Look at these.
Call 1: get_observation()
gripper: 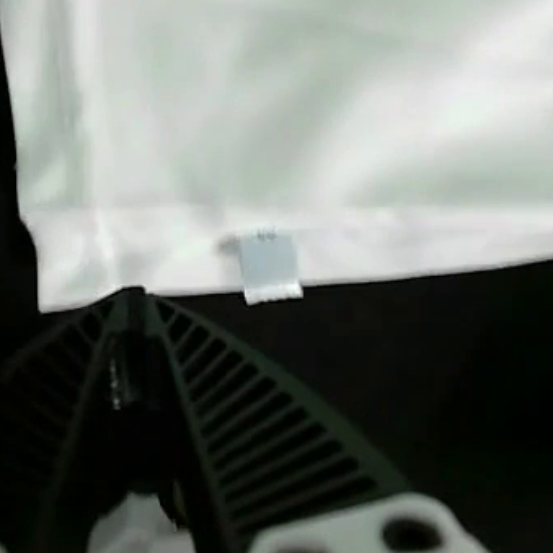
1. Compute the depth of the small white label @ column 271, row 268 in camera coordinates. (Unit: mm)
181 millimetres
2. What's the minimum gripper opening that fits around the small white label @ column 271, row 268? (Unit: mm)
13 millimetres
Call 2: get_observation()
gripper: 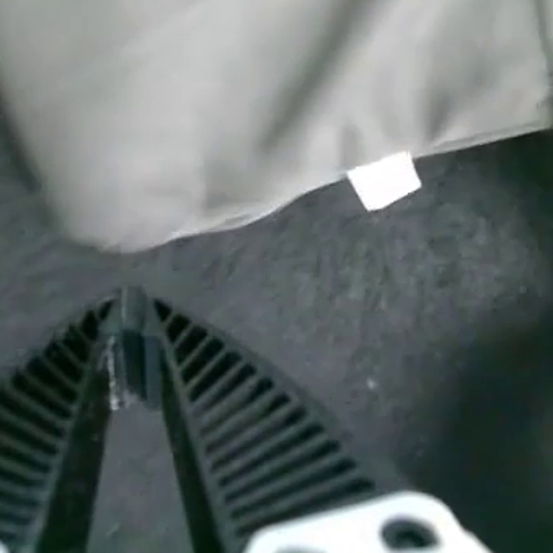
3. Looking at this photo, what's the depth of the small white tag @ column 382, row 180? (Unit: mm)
222 millimetres
